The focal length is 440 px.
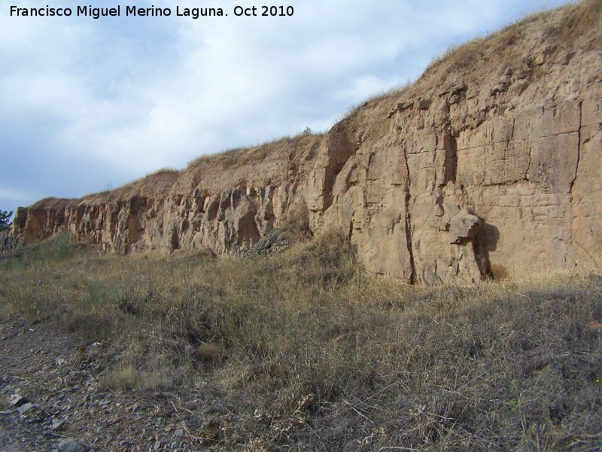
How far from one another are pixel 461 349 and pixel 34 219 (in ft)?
108

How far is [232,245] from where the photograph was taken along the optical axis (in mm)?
16203

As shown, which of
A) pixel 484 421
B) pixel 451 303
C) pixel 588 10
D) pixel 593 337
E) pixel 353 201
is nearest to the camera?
pixel 484 421

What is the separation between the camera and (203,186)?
19578 mm

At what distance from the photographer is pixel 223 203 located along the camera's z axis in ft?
57.5

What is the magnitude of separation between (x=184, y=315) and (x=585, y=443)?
5.42 metres

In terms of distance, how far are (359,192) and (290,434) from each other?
7880 mm

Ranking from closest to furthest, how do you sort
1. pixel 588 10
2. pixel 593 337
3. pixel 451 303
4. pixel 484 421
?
1. pixel 484 421
2. pixel 593 337
3. pixel 451 303
4. pixel 588 10

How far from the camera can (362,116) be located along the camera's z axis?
12312 mm

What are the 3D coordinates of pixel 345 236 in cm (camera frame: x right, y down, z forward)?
(117, 28, 1140)

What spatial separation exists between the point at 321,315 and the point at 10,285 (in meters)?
7.14

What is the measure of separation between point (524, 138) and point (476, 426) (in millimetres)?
5767

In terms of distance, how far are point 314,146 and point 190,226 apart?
7.28 metres

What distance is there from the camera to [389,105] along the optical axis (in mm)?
11703

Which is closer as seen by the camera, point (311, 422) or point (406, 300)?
point (311, 422)

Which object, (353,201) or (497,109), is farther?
(353,201)

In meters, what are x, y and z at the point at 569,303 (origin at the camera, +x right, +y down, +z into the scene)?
(2.93, 0.84, 4.79)

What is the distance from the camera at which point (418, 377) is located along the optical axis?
4109 mm

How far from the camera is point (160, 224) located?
71.2ft

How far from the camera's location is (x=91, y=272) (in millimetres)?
12656

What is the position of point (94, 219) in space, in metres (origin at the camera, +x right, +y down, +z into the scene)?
(-12.74, -0.39, 27.00)

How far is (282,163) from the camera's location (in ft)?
51.9

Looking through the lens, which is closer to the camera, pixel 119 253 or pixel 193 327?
pixel 193 327
